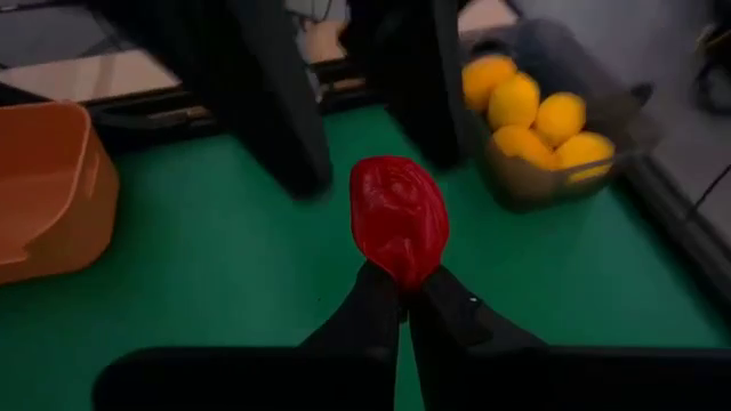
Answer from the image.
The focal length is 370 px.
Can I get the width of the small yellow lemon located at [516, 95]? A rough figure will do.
About 5cm, judging by the image.

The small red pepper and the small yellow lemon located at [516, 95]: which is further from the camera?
The small yellow lemon sits farther back.

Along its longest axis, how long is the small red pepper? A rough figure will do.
I'd guess 3cm.

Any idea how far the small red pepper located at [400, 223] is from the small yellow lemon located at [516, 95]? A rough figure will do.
Around 33cm, point to point.

